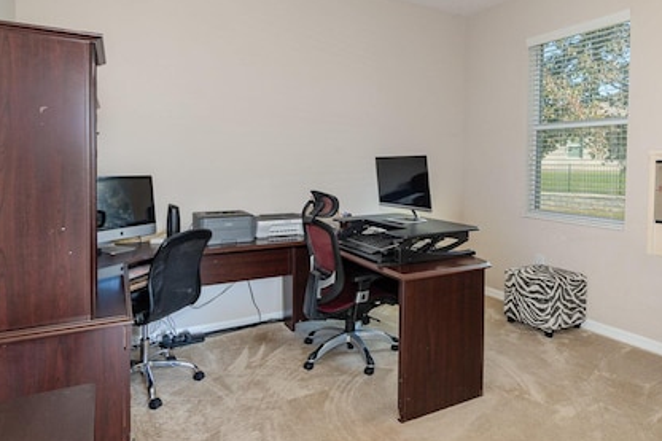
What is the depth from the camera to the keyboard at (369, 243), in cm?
269.9
